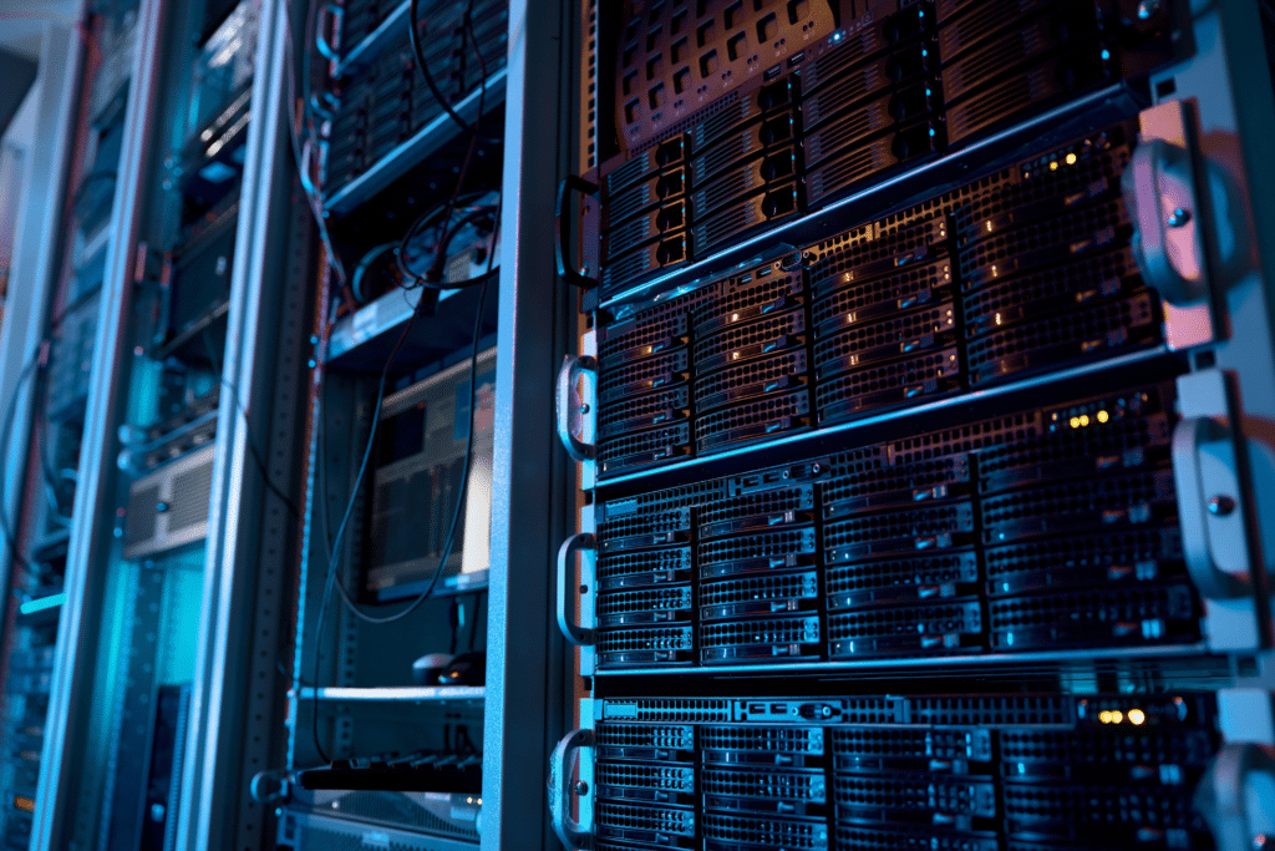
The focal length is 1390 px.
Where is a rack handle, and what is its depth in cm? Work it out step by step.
Pixel: (1212, 508)
Edge pixels: (1198, 418), (1225, 598)
Span in pixels = sqrt((1225 - 1198)**2 + (598 - 418)**2) = 182 px
True span ~ 10.0 cm
Distance = focal length * true span / span in pixels = 1390 * 10.0 / 182 = 76.4 cm
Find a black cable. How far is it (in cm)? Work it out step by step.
Pixel: (344, 522)
Edge pixels: (318, 751), (417, 304)
Span in pixels = sqrt((417 - 318)**2 + (751 - 304)**2) = 458 px
True span ~ 48.4 cm
Distance = focal length * true span / span in pixels = 1390 * 48.4 / 458 = 146.9 cm
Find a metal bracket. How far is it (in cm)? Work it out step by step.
Pixel: (1169, 223)
Edge pixels: (1154, 106), (1187, 347)
Span in pixels = sqrt((1187 - 1154)**2 + (347 - 106)**2) = 243 px
True span ~ 13.8 cm
Distance = focal length * true span / span in pixels = 1390 * 13.8 / 243 = 78.9 cm
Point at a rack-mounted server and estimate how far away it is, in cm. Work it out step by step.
Pixel: (887, 315)
Edge pixels: (599, 408), (1131, 231)
Span in pixels = sqrt((1131 - 599)**2 + (408 - 231)**2) = 561 px
True span ~ 38.0 cm
Distance = focal length * true span / span in pixels = 1390 * 38.0 / 561 = 94.2 cm
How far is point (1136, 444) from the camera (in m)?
0.805
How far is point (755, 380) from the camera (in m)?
1.034
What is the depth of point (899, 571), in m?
0.909
